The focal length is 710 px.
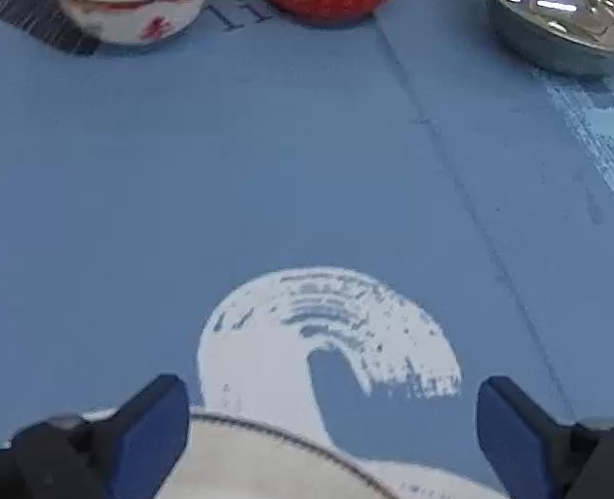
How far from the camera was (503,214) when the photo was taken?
346mm

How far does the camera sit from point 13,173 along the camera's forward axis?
326 mm

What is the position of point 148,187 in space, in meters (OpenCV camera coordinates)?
(-0.075, -0.029, 0.330)

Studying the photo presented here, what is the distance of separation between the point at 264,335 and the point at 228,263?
1.52 inches

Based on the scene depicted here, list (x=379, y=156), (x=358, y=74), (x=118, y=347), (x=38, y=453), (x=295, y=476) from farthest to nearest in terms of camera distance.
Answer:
(x=358, y=74) → (x=379, y=156) → (x=118, y=347) → (x=295, y=476) → (x=38, y=453)

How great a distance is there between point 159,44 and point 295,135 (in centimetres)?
11.2

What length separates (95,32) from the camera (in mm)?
372

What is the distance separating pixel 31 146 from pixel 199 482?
208 mm

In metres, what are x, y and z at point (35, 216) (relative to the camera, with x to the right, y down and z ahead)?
(-0.125, -0.014, 0.309)

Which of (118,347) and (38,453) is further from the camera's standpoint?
(118,347)

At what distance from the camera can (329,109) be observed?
15.07 inches

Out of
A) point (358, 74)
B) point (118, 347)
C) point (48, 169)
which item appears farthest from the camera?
point (358, 74)

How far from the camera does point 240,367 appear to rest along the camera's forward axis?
27.4cm

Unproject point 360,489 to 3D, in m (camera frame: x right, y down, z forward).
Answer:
(0.015, 0.071, 0.201)

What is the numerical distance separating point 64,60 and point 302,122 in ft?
0.482

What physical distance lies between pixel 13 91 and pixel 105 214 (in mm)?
112

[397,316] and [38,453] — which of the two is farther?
[397,316]

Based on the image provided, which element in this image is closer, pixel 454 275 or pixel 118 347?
pixel 118 347

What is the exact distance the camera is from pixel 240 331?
0.285 meters

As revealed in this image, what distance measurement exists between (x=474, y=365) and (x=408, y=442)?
48 millimetres

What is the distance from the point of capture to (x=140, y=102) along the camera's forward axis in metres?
0.370

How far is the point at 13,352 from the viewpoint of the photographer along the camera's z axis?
0.866ft

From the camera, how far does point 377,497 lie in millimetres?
199
